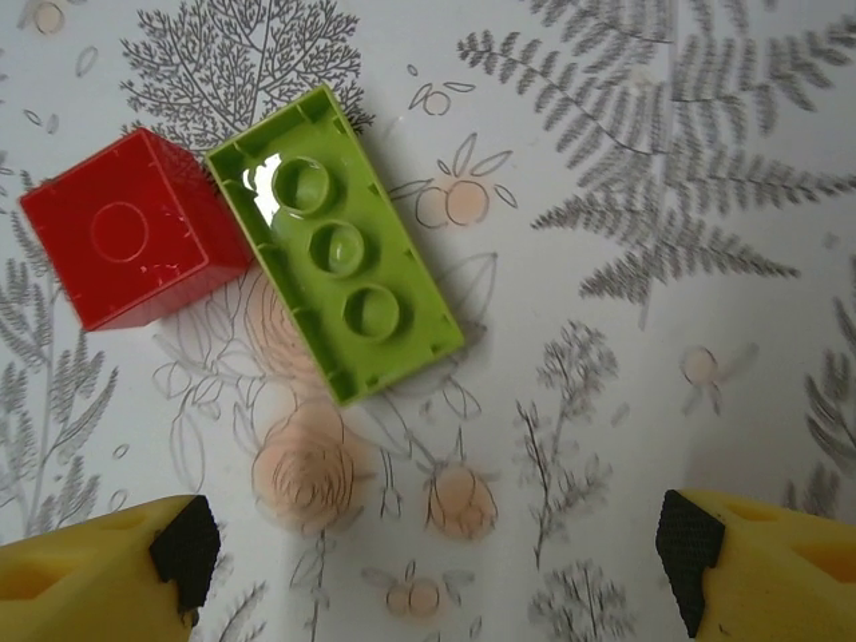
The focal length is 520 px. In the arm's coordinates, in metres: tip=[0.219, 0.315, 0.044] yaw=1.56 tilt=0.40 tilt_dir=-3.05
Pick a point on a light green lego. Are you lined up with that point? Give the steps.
Light green lego: at (296, 177)
Where the gripper would land: (442, 461)
Error right in the image ≈ -0.032 m
Error up in the image ≈ 0.068 m
Image right, in the arm's axes = (cos(yaw), sin(yaw)) = (cos(1.56), sin(1.56)) = (0.011, 1.000)
Image up, in the arm's axes = (-sin(yaw), cos(yaw)) = (-1.000, 0.011)
Move = error right × image right + error up × image up = -0.032 × (0.011, 1.000) + 0.068 × (-1.000, 0.011) = (-0.068, -0.031) m
Goal = tip + move = (0.219, 0.315) + (-0.068, -0.031) = (0.151, 0.284) m
Distance to move = √((-0.068)² + (-0.031)²) = 0.075 m
Lined up (within 0.02 m)? 0.075 ≥ 0.02, so no
